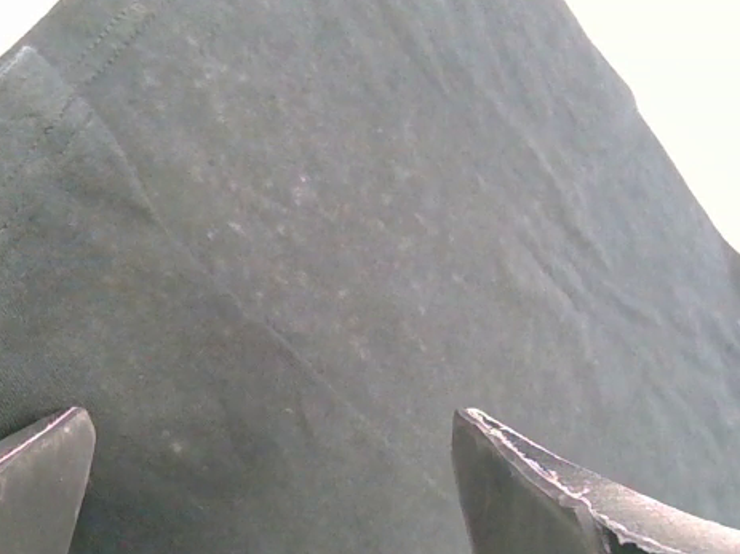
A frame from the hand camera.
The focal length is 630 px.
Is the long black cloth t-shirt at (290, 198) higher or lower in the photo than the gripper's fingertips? higher
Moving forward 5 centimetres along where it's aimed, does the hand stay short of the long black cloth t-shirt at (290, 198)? yes
